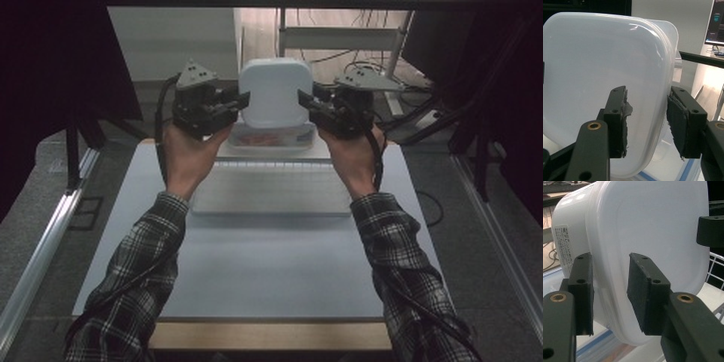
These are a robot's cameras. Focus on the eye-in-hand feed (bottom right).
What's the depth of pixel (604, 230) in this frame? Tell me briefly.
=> Along the camera's viewing axis, pixel (604, 230) is 10.8 cm out.
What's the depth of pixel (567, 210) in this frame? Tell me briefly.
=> Along the camera's viewing axis, pixel (567, 210) is 14.2 cm out.
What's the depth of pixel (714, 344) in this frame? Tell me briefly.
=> Along the camera's viewing axis, pixel (714, 344) is 5.8 cm out.
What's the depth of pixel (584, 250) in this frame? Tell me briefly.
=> Along the camera's viewing axis, pixel (584, 250) is 13.2 cm out.
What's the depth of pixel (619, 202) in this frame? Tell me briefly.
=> Along the camera's viewing axis, pixel (619, 202) is 11.6 cm out.
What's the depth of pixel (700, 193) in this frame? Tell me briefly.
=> Along the camera's viewing axis, pixel (700, 193) is 17.9 cm out.
